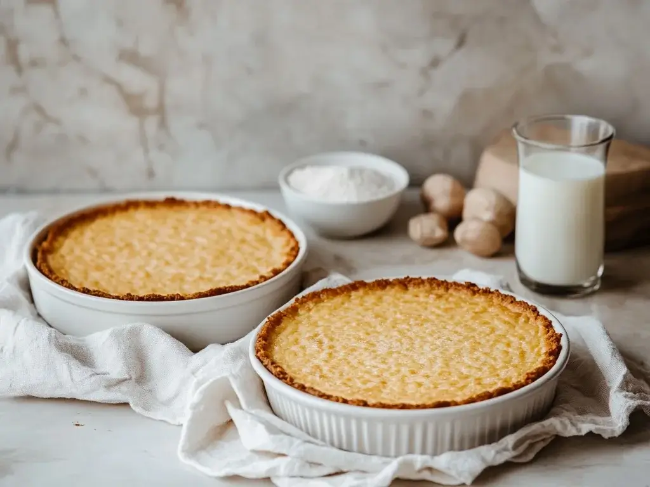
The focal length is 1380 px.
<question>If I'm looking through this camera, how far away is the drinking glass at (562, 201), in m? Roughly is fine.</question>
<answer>1.21 meters</answer>
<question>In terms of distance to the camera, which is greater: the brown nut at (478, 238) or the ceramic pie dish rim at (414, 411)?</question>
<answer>the brown nut</answer>
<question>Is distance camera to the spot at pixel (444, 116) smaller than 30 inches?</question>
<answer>no</answer>
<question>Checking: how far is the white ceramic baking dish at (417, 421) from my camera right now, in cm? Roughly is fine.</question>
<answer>99 centimeters</answer>
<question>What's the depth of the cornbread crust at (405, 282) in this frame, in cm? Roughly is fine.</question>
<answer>119 centimeters</answer>
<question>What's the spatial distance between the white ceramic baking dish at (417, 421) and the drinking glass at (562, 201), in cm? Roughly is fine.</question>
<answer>30 centimeters</answer>
